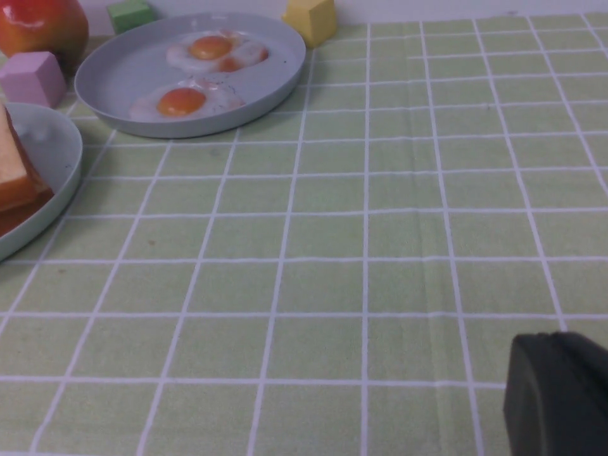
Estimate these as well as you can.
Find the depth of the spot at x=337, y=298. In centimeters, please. Approximately 30.5 centimeters.
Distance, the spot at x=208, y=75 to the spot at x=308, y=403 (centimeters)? Approximately 32.7 centimeters.
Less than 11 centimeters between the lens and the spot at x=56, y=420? No.
